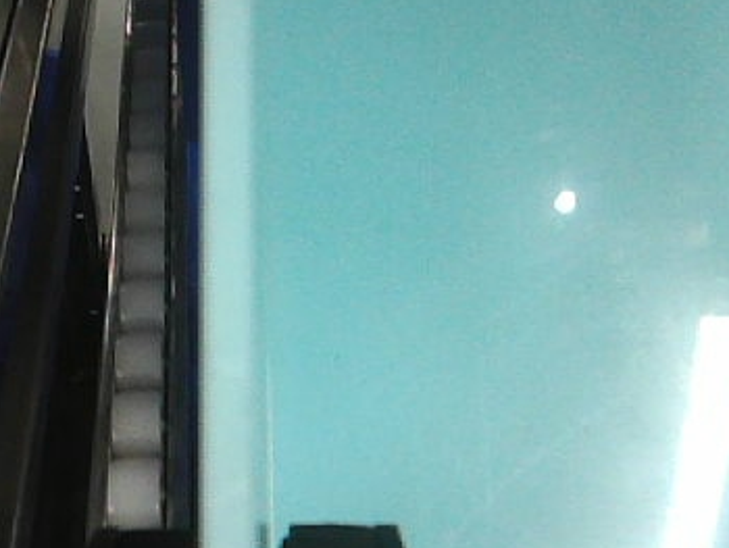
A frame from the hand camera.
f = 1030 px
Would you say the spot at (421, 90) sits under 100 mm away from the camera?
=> No
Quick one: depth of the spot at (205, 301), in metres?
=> 0.114 m
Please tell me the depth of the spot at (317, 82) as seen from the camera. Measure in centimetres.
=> 21.8 cm
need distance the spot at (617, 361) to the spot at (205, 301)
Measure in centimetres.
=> 10.5 cm
